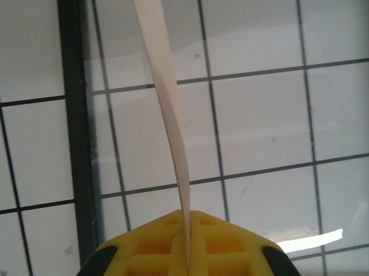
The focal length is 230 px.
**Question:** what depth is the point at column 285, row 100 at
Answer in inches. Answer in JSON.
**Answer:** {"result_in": 9.1}

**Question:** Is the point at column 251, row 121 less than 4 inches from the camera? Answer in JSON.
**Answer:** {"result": false}

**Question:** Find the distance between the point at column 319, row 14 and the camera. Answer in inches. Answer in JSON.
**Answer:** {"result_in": 9.0}

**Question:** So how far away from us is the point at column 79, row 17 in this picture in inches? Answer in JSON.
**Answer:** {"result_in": 8.2}

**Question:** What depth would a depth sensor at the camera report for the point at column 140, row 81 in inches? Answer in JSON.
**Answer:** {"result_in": 8.6}

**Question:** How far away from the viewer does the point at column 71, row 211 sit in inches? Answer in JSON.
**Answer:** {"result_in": 8.6}

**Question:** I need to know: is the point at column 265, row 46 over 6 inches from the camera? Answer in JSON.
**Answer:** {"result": true}

